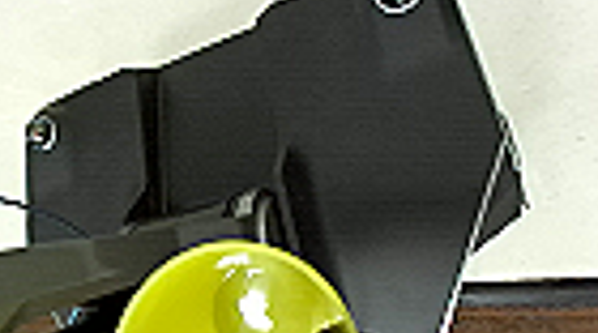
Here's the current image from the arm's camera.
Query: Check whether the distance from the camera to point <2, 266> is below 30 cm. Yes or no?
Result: yes
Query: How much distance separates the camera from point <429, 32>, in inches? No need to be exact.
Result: 17
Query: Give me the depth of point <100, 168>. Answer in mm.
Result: 549
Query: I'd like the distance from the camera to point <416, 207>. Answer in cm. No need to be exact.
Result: 39
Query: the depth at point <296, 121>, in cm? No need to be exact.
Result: 45
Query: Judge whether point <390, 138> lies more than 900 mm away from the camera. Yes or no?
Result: no
